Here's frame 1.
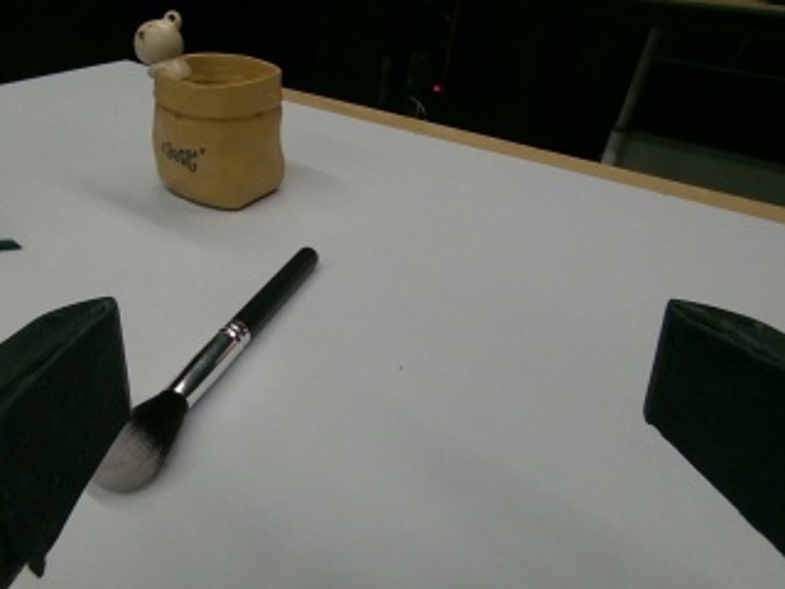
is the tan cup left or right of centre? Left.
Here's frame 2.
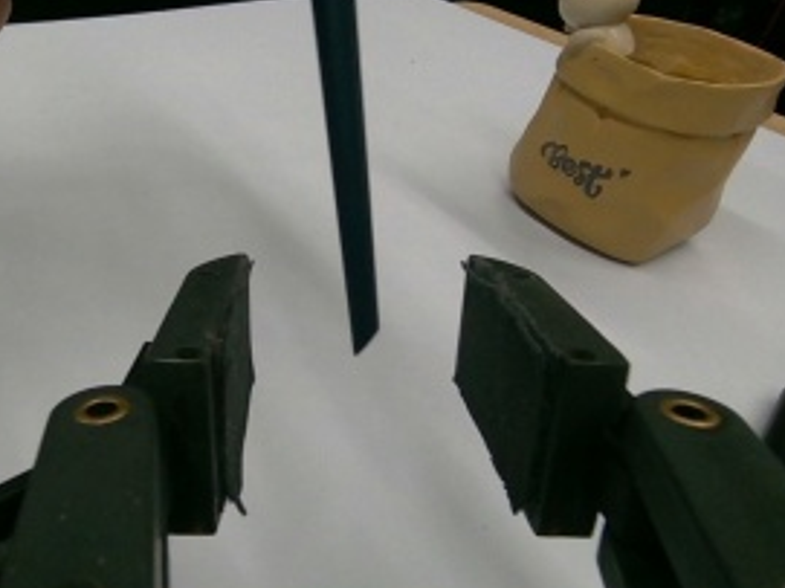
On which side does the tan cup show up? Right.
